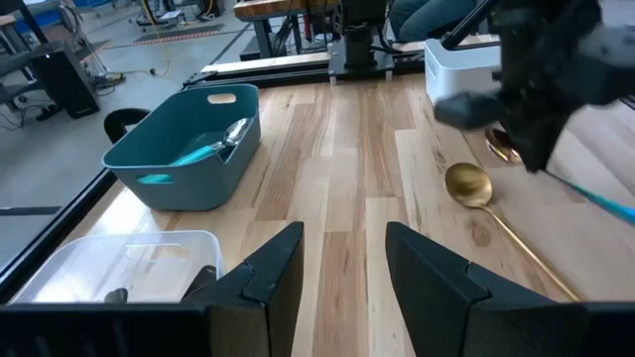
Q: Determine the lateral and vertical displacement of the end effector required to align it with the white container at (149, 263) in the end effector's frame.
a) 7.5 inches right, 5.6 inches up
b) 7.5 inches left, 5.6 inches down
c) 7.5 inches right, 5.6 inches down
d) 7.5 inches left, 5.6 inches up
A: b
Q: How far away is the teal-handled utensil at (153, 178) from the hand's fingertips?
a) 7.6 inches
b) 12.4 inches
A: b
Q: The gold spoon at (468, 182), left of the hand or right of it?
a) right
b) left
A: a
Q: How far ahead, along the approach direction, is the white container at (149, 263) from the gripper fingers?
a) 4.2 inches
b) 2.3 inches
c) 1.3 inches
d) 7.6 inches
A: d
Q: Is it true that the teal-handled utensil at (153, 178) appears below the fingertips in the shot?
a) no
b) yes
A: a
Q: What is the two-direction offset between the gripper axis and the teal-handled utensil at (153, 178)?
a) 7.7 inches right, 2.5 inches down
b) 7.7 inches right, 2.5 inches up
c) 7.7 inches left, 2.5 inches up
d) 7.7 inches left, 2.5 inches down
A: d
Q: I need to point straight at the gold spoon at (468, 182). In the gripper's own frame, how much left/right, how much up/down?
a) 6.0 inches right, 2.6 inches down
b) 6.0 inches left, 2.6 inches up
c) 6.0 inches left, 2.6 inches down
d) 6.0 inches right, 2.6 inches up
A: a
